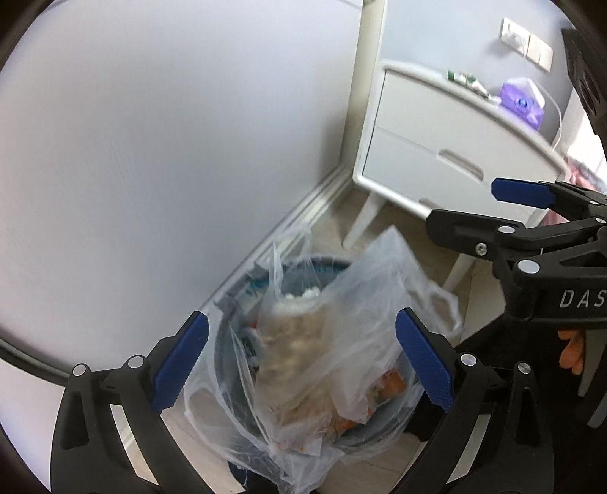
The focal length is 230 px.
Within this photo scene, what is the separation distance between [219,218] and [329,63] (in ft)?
1.38

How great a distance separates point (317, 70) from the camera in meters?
0.39

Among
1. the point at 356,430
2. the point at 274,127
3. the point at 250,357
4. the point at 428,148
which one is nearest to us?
the point at 356,430

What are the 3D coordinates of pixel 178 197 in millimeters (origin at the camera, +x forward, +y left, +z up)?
(284, 166, 68)

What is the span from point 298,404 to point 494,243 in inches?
8.48

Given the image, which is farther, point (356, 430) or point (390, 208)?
point (390, 208)

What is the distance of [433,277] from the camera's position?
0.66 meters

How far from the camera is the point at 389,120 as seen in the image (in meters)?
0.35

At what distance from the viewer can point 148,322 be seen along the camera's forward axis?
1.083ft

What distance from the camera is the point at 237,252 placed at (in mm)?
501

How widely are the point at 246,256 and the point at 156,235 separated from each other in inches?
10.74

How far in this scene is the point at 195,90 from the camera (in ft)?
0.69

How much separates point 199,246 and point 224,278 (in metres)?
0.14

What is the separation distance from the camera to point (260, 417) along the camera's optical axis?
0.629 feet

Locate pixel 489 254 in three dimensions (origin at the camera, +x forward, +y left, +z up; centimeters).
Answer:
(7.3, -7.7, -0.3)

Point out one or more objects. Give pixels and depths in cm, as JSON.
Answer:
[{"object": "grey bin", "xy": [321, 266], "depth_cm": 31.6}]

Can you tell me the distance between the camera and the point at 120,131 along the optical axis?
16.0 cm
